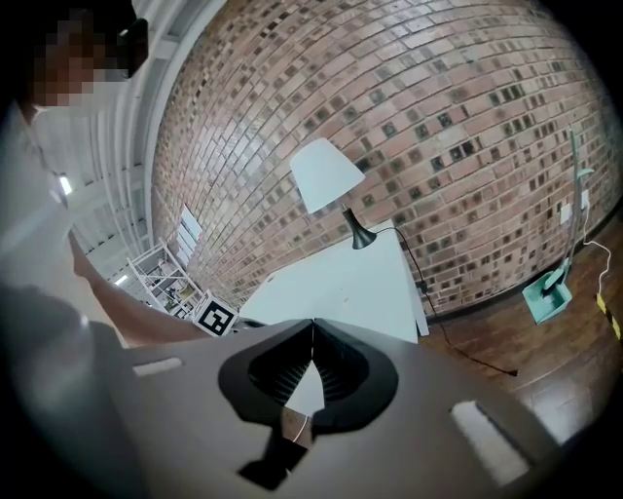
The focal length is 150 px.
Can you tell if point (184, 259) is closer to the camera than point (394, 189)? True or false?

false

Could you work out the distance between point (419, 260) and point (231, 275)? (Unit: cm) Round it. Digits only.

142

hey which is further back, point (419, 260) or point (399, 158)

point (419, 260)

What distance is there between point (394, 189) and point (399, 158)? (Unit: cm) Round it. Digits only.

11

From where the camera stands, is point (231, 275) or point (325, 129) closer?

point (325, 129)

how far away is point (363, 154) from the camera in this shot
(Unit: cm) Round it. Digits only.

46

